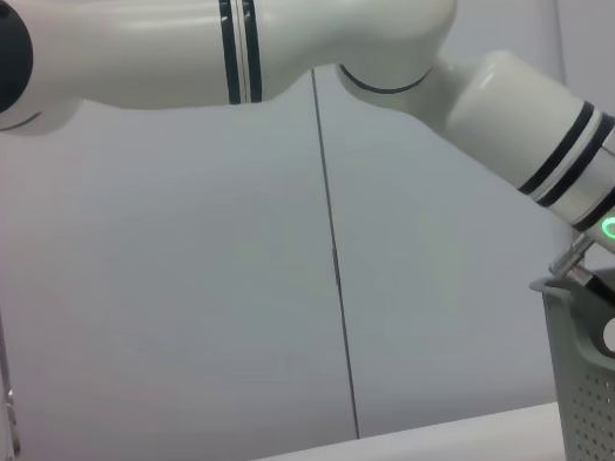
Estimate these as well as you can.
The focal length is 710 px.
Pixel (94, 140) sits eighty-six centimetres from the camera.
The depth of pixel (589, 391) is forty-five centimetres.
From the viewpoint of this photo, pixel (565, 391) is forty-nine centimetres away.
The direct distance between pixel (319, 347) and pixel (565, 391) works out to forty-three centimetres.
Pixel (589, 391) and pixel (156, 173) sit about fifty-eight centimetres from each other.
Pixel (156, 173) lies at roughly eighty-seven centimetres from the camera.
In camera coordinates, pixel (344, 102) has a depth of eighty-seven centimetres.
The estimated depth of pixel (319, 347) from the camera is eighty-nine centimetres.
